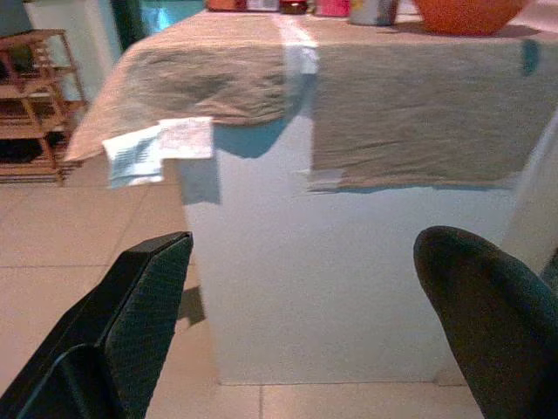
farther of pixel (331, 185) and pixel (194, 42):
Pixel (331, 185).
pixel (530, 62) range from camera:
41.8cm.
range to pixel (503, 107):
45.0cm.
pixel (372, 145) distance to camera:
48.2cm.
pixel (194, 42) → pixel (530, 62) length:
39.4cm.
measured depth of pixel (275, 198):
53.9cm.
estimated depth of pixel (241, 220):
56.3cm.
